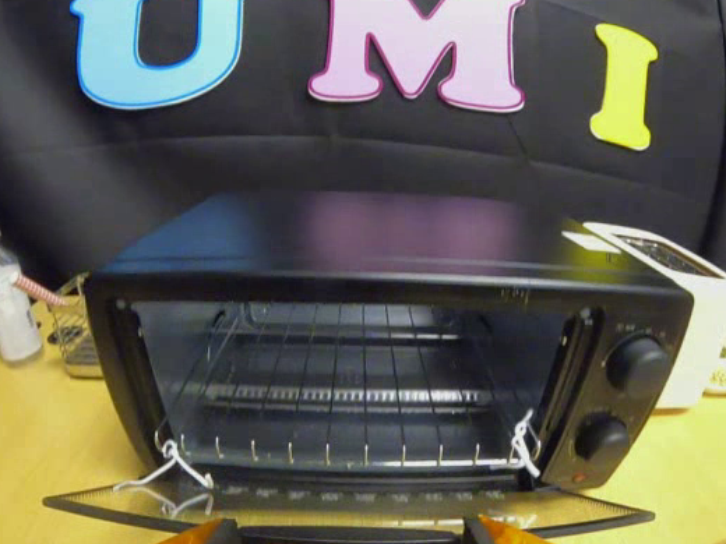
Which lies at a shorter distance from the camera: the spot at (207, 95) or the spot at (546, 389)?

The spot at (546, 389).

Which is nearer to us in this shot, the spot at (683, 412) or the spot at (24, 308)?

The spot at (683, 412).

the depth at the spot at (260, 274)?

About 209 mm.

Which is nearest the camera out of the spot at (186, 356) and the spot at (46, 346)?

The spot at (186, 356).

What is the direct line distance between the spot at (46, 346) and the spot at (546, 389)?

About 592 mm.

